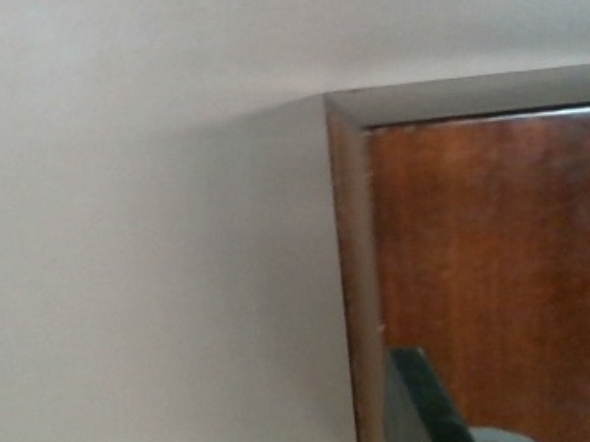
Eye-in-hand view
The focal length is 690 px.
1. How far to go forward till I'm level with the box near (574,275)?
~0.214 m
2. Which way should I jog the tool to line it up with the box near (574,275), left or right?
right
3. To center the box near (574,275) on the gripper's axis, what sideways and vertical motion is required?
0.204 m to the right and 0.042 m down
